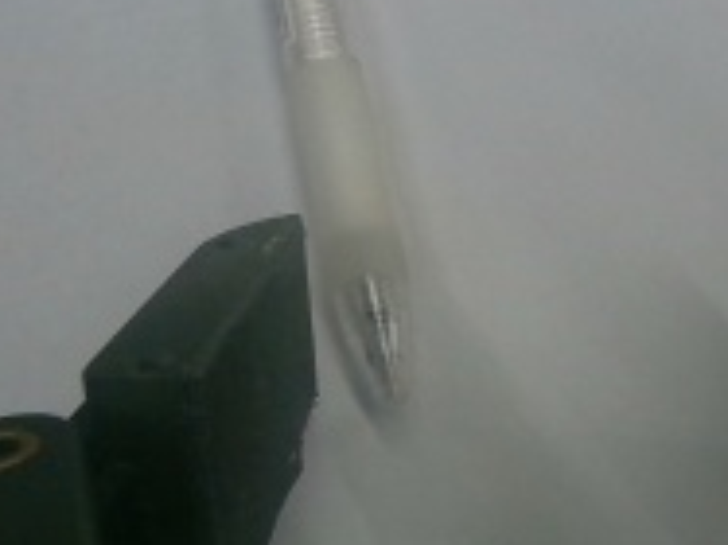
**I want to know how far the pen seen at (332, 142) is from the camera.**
about 13.3 centimeters

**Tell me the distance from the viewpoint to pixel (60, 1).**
about 15.8 centimeters

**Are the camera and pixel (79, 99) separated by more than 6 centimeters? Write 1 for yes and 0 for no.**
1

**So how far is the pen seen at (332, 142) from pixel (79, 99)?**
about 4.4 centimeters

